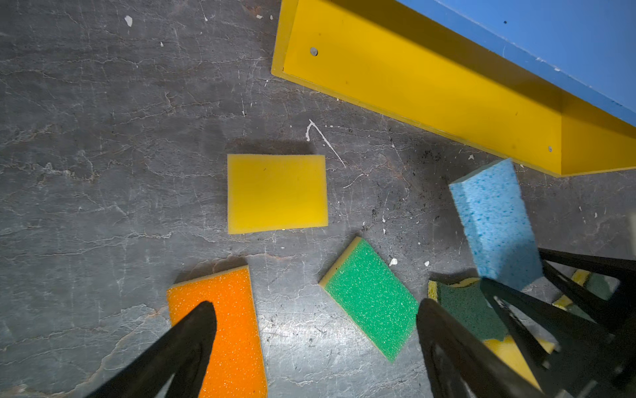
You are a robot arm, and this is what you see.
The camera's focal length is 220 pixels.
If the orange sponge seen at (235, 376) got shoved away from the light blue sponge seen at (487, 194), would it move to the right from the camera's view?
No

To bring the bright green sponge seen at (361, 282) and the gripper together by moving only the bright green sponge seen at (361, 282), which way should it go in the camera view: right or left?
Left

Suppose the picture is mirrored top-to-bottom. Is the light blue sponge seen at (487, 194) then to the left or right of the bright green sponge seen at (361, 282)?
Right

